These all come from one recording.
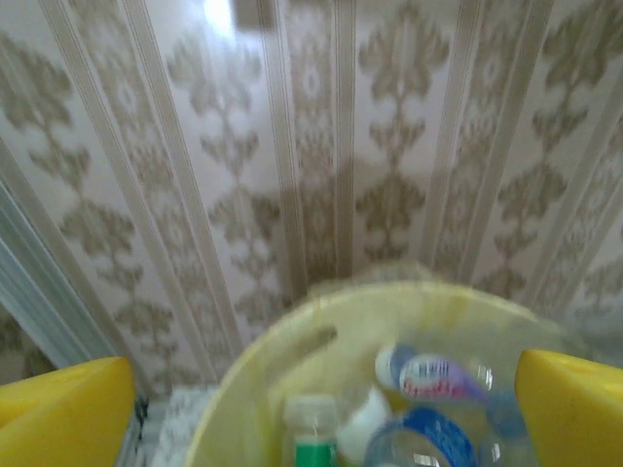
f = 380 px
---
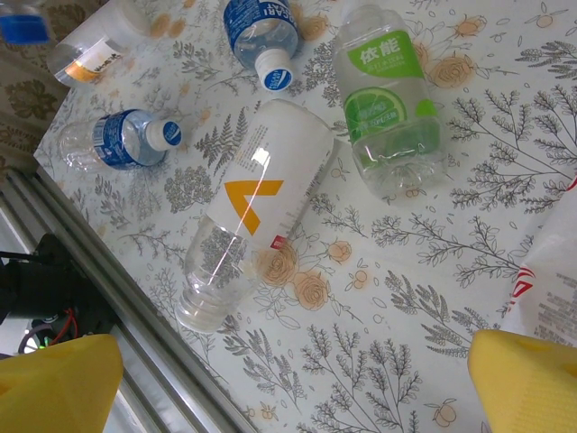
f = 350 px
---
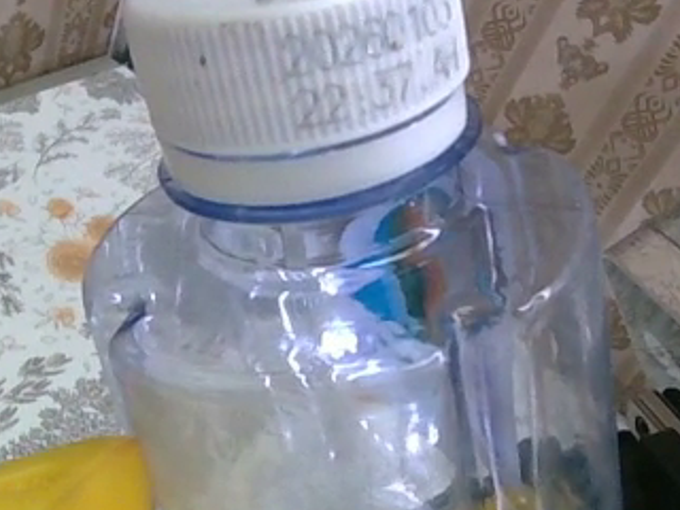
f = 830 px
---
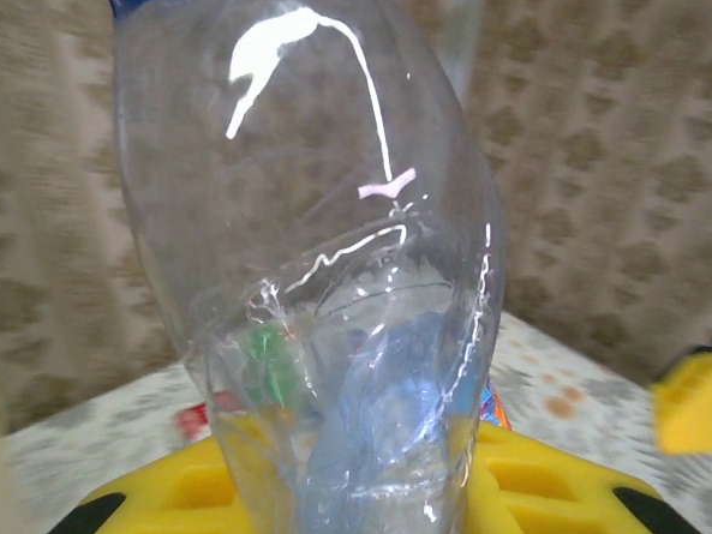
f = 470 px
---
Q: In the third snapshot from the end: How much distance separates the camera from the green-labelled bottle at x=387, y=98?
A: 22.3 centimetres.
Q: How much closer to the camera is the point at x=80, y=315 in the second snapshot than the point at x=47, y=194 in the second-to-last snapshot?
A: 26.8 centimetres.
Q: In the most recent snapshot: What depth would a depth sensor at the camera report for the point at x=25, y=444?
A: 53.5 centimetres.
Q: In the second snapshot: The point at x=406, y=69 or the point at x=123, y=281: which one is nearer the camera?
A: The point at x=406, y=69.
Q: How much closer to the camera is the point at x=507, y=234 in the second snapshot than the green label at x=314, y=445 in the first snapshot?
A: 3.9 centimetres.
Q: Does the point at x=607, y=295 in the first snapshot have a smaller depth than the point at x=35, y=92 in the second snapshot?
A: Yes.
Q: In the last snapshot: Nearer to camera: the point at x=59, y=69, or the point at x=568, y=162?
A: The point at x=59, y=69.
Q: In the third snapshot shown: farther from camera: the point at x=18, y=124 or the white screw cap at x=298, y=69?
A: The point at x=18, y=124.
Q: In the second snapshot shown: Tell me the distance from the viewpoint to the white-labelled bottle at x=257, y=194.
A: 24.7 centimetres.
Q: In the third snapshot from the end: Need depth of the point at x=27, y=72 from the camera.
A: 56.5 centimetres.
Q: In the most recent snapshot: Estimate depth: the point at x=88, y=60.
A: 45.2 centimetres.
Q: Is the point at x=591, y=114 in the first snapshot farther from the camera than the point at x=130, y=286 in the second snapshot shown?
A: No.
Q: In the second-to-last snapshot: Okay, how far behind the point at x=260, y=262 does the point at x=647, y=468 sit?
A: 8.2 centimetres.
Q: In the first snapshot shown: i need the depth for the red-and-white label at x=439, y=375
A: 24.8 centimetres.
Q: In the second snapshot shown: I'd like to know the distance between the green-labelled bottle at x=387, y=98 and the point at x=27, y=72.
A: 61.7 centimetres.
